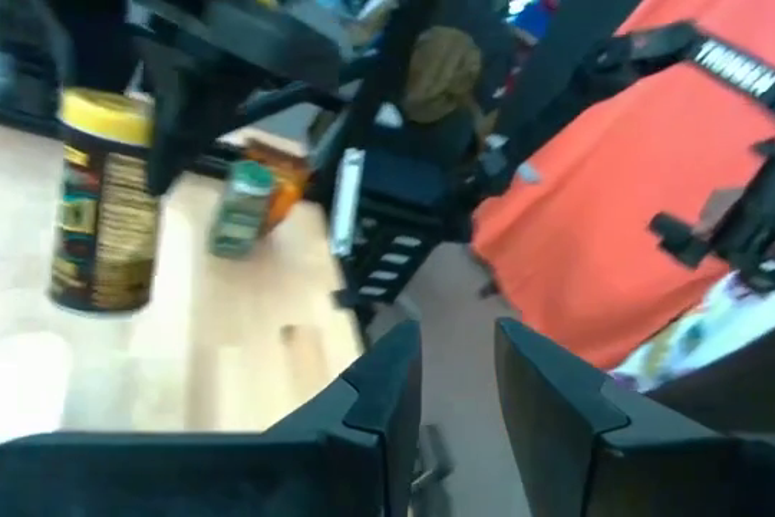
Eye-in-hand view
Is the yellow-lidded jar located at (106, 244) sitting left or right of the fingertips?
(A) left
(B) right
-> A
Question for the scene: gripper goes 250mm ahead in its facing direction — is the yellow-lidded jar located at (106, 244) still beyond it?
(A) No
(B) Yes
-> A
